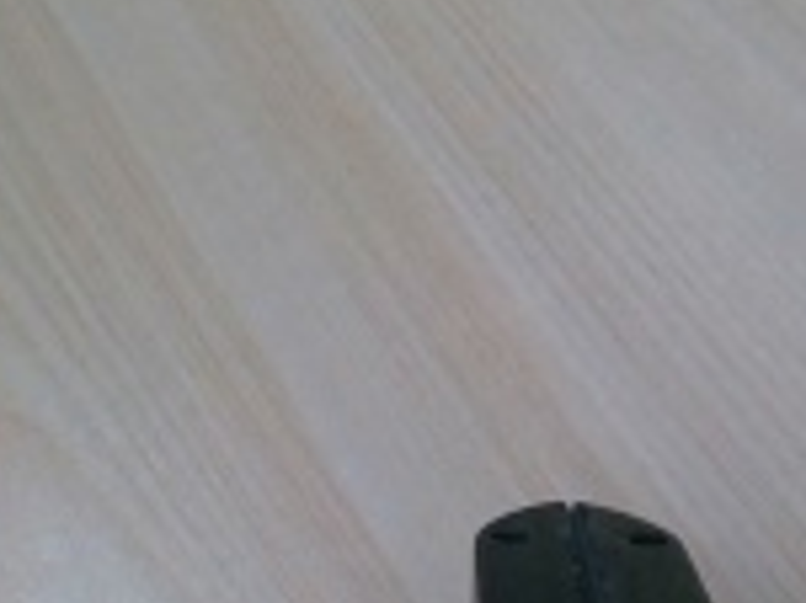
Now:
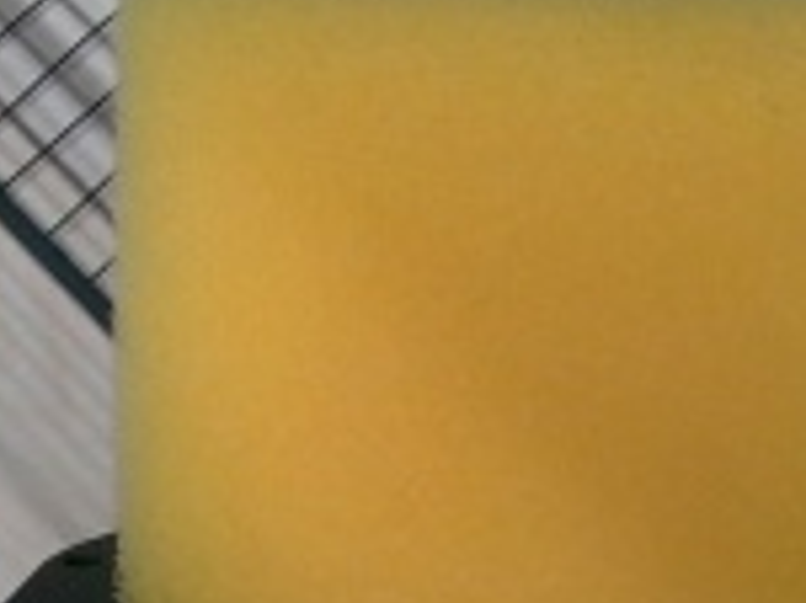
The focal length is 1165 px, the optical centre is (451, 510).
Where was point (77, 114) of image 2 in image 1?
out of view
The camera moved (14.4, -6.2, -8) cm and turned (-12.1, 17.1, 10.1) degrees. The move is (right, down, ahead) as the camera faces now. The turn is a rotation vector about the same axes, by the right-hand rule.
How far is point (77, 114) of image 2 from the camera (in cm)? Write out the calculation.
Match in image 1: out of view, so can't triangulate
Depth: about 24.2 cm
